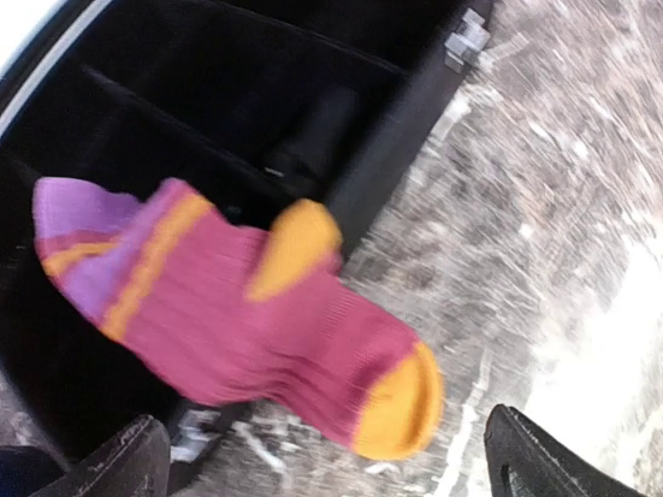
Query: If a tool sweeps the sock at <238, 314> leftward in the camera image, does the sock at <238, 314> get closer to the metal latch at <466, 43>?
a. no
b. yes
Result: a.
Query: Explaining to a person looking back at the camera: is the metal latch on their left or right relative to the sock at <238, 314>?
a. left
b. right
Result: a.
